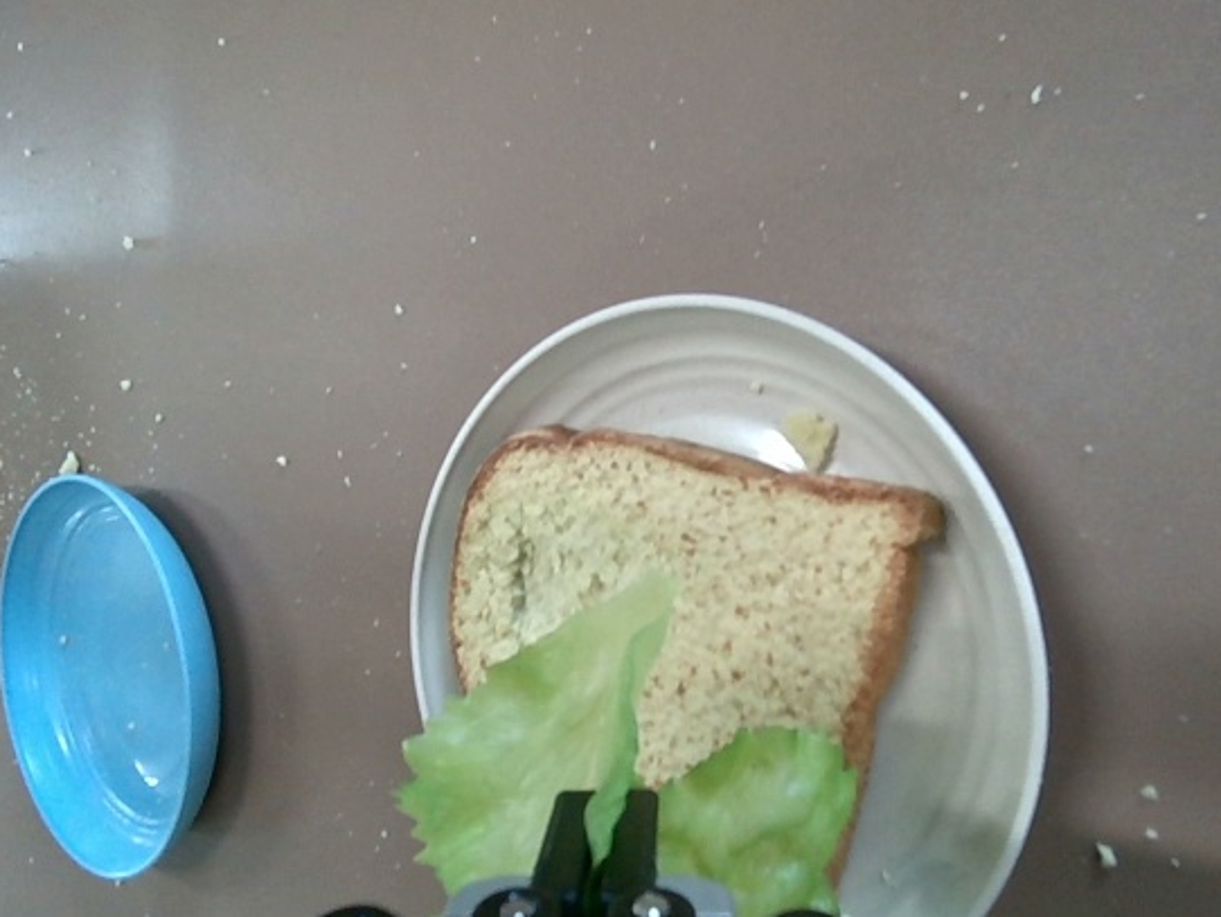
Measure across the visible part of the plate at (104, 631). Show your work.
Real span: about 19.1 cm
Edge pixels: (81, 476), (137, 873)
Span in the image = sqrt((137 - 81)^2 + (873 - 476)^2) = 401 px
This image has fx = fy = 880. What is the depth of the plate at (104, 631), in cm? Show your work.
Distance from the camera = focal length * real span / span in the image = 880 * 19.1 / 401 = 41.9 cm
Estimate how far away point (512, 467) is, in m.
0.27
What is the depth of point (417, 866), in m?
0.34
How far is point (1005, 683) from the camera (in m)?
0.20
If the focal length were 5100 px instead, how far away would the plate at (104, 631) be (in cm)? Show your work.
Distance from the camera = focal length * real span / span in the image = 5100 * 19.1 / 401 = 242.9 cm
